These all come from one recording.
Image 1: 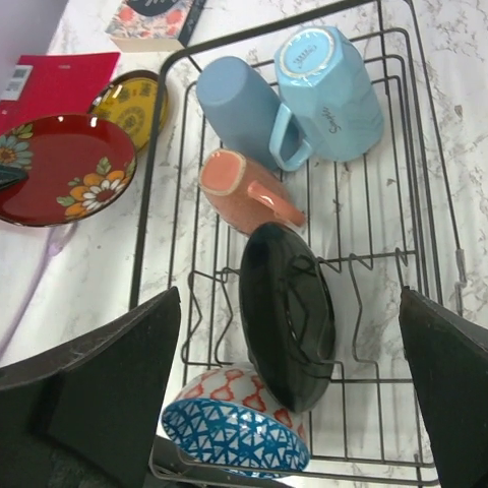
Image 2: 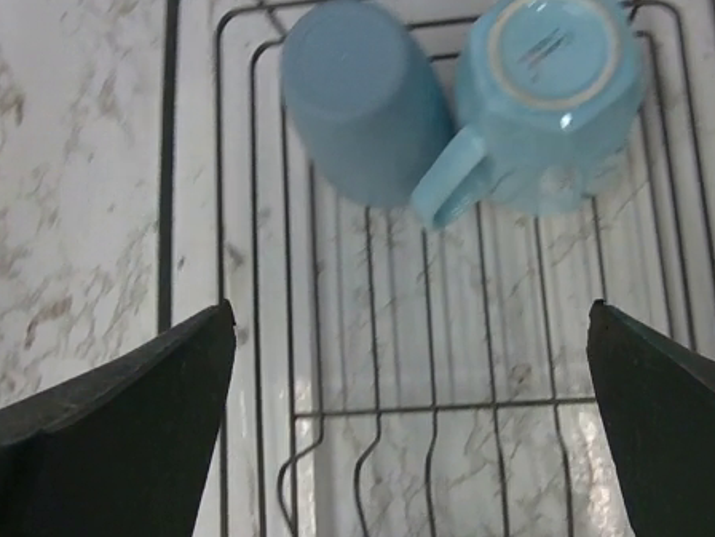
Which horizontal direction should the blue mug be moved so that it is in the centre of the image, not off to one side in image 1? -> left
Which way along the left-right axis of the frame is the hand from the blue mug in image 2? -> left
